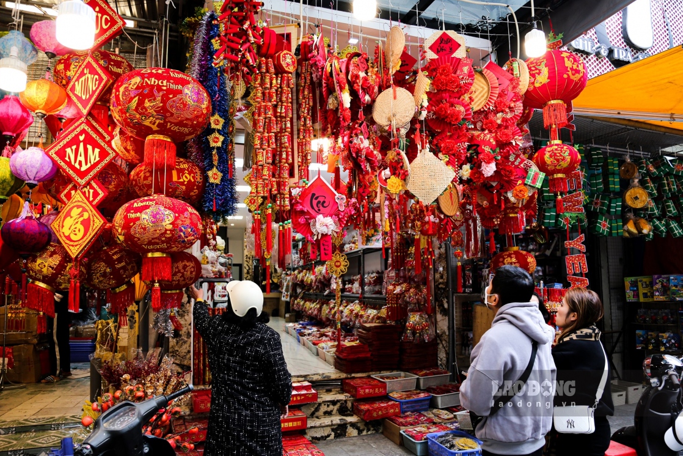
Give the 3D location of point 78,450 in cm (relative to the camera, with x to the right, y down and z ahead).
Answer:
(-71, 60, 117)

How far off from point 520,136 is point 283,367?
91.5 inches

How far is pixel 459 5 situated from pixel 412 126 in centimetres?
113

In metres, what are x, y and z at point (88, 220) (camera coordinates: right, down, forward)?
(-1.31, -0.04, 2.28)

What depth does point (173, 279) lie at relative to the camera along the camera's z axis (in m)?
2.36

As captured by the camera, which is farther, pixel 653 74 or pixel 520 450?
pixel 653 74

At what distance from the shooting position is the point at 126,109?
212 cm

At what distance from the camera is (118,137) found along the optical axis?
2.56 meters

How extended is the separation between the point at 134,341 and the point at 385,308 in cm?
265

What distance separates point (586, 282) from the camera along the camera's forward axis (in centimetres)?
318

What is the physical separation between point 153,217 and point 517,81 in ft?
7.93

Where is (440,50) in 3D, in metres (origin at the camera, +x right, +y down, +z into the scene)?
(0.65, -1.15, 2.85)

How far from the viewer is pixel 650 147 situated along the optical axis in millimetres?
5043

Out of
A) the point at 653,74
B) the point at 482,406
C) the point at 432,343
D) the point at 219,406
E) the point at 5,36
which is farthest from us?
the point at 432,343

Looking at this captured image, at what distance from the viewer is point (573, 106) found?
3.55 metres

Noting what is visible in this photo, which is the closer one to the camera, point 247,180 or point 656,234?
point 247,180

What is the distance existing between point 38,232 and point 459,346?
378 centimetres

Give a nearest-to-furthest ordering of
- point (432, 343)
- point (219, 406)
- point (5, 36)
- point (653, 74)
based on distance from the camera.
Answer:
point (219, 406)
point (5, 36)
point (653, 74)
point (432, 343)

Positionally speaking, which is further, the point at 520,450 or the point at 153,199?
the point at 153,199

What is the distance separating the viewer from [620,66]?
3141 mm

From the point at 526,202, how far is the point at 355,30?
1.93m

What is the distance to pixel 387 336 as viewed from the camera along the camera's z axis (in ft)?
15.1

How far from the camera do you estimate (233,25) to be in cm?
221
